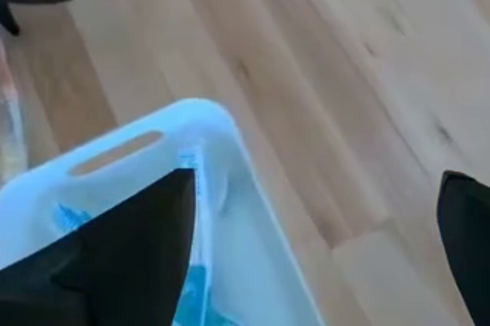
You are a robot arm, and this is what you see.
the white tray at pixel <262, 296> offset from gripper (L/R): 17 mm left.
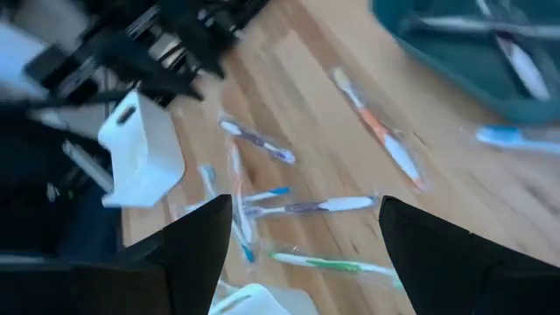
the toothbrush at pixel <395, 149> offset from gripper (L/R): 115 mm right.
